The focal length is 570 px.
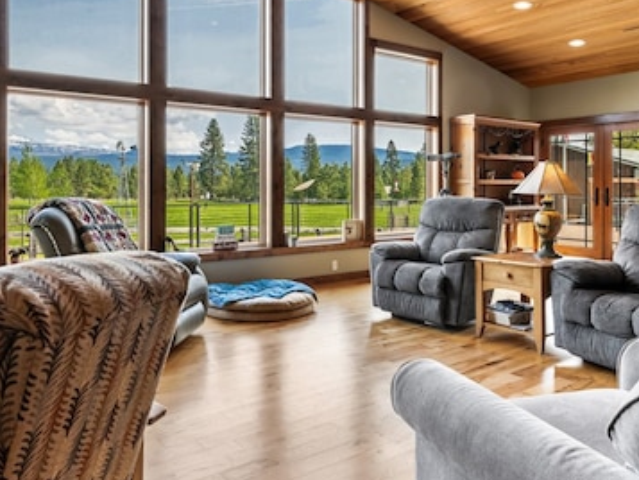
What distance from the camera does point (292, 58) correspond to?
6128 mm

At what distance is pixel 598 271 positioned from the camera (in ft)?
12.4

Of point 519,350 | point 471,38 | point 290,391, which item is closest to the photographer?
point 290,391

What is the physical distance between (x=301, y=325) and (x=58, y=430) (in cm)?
374

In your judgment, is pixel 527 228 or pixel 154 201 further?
pixel 527 228

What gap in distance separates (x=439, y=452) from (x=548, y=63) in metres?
7.35

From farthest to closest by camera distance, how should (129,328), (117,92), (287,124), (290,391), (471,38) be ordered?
(471,38) > (287,124) > (117,92) > (290,391) > (129,328)

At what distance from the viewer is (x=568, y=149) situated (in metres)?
8.22

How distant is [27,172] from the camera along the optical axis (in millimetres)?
4618

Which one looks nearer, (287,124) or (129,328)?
(129,328)

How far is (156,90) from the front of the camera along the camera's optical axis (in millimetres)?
5143

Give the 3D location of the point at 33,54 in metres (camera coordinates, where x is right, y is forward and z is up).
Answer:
(-2.40, 4.49, 1.55)

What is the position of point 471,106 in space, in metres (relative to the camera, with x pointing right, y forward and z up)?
(2.08, 7.86, 1.85)

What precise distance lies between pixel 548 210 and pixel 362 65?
10.4 feet

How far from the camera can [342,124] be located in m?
6.63

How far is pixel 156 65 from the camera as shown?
5.12 meters

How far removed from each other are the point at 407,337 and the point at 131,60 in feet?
11.3

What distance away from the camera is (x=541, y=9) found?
6.20 metres

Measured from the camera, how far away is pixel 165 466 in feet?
7.50

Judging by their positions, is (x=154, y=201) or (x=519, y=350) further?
(x=154, y=201)

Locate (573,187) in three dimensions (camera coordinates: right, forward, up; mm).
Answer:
(1802, 4189, 391)

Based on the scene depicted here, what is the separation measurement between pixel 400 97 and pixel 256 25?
7.03 ft

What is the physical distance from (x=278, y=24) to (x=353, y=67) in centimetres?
113
